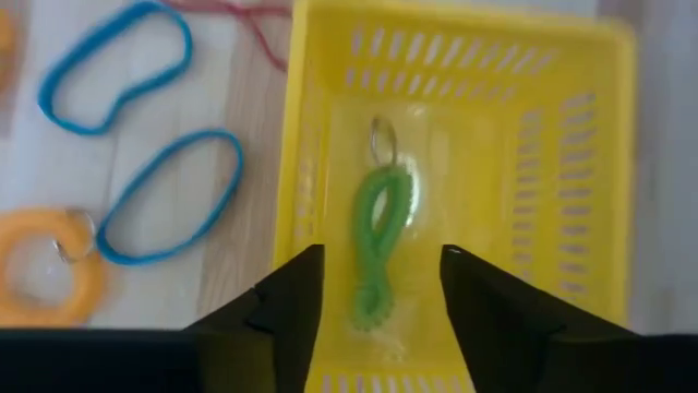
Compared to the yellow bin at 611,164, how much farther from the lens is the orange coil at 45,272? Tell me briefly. 33 mm, approximately.
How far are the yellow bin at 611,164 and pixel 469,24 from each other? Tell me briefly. About 68 mm.
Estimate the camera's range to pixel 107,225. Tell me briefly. Somewhere near 155 mm.
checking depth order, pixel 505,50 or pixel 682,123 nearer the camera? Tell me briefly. Pixel 505,50 is closer to the camera.
